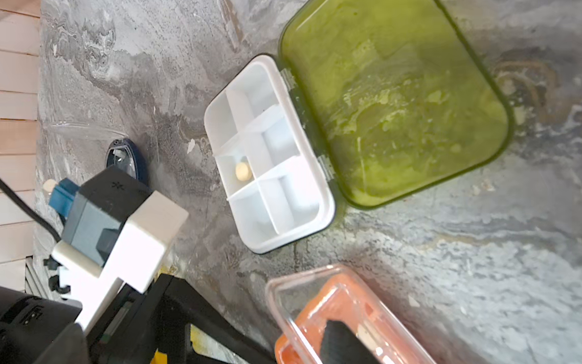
If I'm looking through this camera, how far away is the lime-olive box @ column 272, row 163?
A. 5 cm B. 10 cm C. 19 cm D. 36 cm
C.
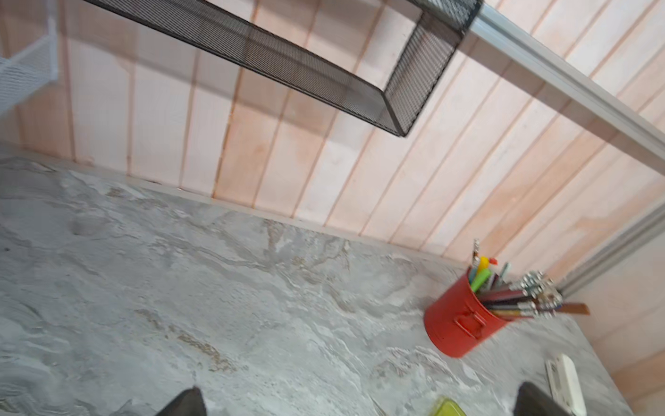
If I'm looking through this camera, how far away is pixel column 534, row 167?
A. 29 cm B. 105 cm C. 15 cm D. 55 cm
D.
